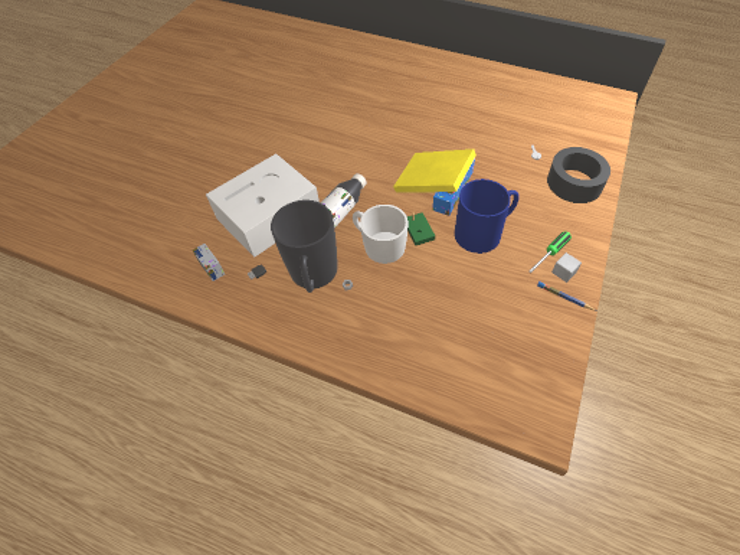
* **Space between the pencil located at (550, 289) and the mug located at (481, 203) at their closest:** 0.102 m
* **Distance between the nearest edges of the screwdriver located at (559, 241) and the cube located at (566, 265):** 0.015 m
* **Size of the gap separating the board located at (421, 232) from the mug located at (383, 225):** 0.015 m
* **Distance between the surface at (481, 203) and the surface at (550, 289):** 0.201 m
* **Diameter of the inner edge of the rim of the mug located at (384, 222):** 0.075 m
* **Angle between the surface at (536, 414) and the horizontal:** 0 degrees
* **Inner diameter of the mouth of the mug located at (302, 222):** 0.091 m
